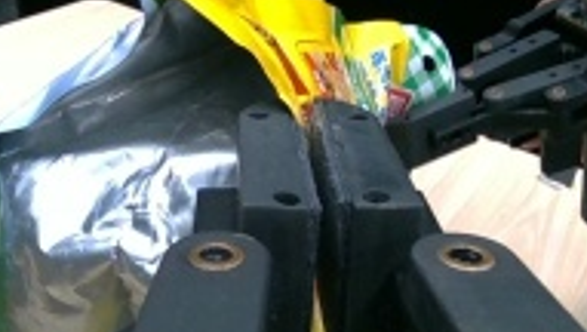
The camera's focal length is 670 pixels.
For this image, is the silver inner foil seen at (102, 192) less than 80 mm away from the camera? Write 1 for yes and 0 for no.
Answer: 0
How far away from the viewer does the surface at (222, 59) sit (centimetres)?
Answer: Approximately 16.2 cm.
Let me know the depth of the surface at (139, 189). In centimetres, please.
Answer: Estimated at 13.7 cm.
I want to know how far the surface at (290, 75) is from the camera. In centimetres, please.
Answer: Estimated at 14.7 cm.
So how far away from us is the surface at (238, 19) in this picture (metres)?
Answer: 0.145 m or so.
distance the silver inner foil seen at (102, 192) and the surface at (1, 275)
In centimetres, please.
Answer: It comes to 3.1 cm.
